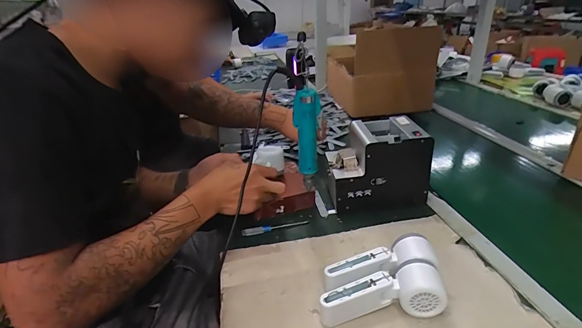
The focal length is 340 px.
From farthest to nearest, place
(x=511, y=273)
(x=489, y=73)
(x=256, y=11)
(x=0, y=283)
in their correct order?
(x=489, y=73) → (x=256, y=11) → (x=511, y=273) → (x=0, y=283)

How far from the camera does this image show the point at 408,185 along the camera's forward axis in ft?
2.140

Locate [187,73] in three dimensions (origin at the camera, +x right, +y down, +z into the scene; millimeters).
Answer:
(-239, -209, 786)

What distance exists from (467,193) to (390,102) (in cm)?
70.9

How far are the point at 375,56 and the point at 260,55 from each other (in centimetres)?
145.7

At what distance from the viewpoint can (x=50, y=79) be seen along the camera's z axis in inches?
16.58

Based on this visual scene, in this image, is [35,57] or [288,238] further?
[288,238]

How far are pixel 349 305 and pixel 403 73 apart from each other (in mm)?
820

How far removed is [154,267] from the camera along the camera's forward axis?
48.0cm

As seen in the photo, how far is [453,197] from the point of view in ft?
5.239

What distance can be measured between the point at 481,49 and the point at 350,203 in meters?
1.132

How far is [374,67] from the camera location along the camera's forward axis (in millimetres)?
1050

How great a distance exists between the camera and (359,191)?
2.121 ft

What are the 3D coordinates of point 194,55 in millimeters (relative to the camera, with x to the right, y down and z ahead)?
(-198, -222, 699)

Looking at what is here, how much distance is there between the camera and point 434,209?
25.64 inches

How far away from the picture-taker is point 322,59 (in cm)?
131.8

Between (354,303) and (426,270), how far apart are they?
104mm

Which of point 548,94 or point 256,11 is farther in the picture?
point 548,94

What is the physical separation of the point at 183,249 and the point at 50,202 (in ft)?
0.974

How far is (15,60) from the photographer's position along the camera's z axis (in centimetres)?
41.4

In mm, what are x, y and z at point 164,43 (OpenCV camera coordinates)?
(-248, -234, 665)

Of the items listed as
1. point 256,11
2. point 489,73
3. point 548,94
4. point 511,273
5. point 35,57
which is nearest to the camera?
point 35,57
